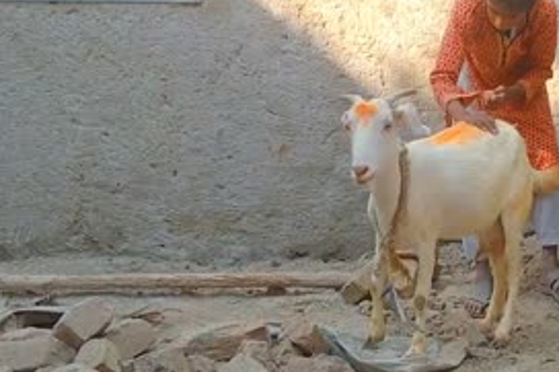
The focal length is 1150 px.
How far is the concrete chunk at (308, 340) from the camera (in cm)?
416.8
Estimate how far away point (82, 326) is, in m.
4.059
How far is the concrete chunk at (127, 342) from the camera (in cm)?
414.5
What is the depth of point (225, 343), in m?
4.094
